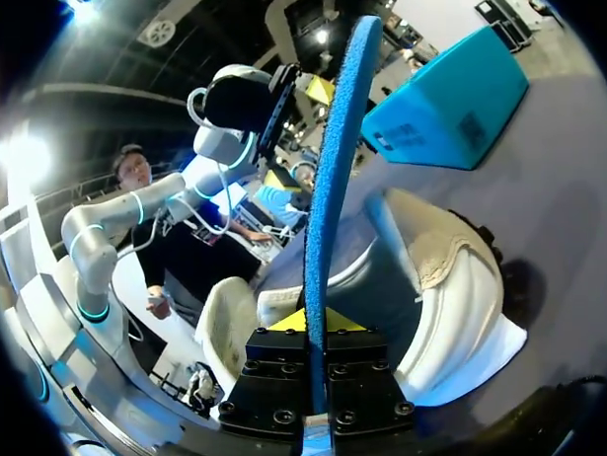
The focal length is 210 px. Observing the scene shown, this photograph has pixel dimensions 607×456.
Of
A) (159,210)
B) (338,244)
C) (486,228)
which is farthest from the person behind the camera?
(159,210)

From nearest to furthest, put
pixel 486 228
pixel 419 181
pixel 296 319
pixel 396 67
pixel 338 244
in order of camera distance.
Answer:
pixel 296 319 → pixel 486 228 → pixel 419 181 → pixel 338 244 → pixel 396 67

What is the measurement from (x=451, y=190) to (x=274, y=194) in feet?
10.304

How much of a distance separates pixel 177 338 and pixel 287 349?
3189 millimetres

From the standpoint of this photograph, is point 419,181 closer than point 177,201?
Yes

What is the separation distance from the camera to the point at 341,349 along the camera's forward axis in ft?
0.230

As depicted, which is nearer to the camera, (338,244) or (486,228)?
(486,228)

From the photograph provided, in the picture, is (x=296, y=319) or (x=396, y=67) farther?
(x=396, y=67)

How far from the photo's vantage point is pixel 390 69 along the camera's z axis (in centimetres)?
466.2

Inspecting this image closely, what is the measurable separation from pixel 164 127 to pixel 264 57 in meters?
3.465

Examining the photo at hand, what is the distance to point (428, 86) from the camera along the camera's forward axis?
6.79 inches

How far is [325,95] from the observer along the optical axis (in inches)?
5.69

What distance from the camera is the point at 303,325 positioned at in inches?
3.65

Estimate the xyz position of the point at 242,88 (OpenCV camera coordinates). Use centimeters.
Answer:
(-7.2, -15.9, 19.1)

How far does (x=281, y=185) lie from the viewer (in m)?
0.198

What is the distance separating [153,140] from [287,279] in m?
6.218

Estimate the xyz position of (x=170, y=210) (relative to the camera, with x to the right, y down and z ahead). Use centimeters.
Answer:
(-47.1, -6.3, 62.4)

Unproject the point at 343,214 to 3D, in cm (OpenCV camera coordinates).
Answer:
(10.7, -3.6, 54.5)

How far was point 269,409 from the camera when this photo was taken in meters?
0.044

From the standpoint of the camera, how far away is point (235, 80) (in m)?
0.182

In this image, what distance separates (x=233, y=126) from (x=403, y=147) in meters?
0.318

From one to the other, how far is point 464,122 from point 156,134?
21.082ft

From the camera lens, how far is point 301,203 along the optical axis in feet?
8.822
